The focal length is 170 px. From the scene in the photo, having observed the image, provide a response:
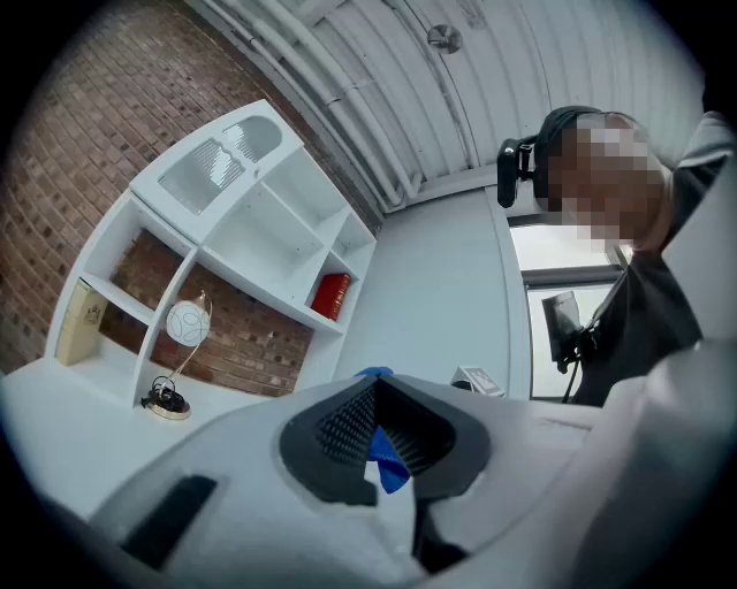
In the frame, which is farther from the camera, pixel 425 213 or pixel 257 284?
pixel 425 213

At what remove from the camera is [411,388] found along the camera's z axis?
8.7 cm

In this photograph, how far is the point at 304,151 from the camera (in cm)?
67.2

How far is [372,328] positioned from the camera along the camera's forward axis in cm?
120.3

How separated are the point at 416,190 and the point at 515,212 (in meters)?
0.983

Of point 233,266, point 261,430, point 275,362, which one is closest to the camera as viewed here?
point 261,430

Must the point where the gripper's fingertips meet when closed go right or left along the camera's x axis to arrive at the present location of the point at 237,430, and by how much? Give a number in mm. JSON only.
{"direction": "left", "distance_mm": 58}

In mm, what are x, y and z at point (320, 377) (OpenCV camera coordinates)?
(-261, 432, 809)

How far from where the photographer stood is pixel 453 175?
1449 millimetres

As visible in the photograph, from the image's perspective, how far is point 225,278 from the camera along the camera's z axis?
0.607 m

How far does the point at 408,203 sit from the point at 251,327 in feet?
5.394

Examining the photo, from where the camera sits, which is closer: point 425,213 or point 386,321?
point 386,321

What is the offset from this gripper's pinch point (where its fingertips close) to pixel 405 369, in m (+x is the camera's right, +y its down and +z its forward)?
(0.182, 0.384, 0.818)

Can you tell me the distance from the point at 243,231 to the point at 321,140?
113.6cm

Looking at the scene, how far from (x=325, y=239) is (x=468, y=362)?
95.9 cm

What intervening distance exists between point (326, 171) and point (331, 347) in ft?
4.411

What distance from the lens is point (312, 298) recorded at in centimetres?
98.3

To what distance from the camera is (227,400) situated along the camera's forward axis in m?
0.546

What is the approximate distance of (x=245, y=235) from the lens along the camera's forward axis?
2.268 ft

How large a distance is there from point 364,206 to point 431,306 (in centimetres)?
122.0

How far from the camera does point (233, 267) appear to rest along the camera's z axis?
46.7 centimetres

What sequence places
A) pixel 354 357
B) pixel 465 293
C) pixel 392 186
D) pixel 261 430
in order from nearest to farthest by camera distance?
pixel 261 430
pixel 465 293
pixel 354 357
pixel 392 186

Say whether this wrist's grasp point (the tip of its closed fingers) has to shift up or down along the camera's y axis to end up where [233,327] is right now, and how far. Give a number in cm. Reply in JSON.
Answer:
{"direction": "down", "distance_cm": 11.0}

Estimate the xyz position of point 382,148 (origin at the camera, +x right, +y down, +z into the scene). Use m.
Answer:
(0.080, -1.089, 1.092)

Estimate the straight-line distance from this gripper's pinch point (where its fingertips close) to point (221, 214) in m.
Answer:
0.635

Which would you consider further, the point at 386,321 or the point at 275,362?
the point at 386,321

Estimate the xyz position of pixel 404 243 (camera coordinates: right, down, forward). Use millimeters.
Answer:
(290, -445, 1511)
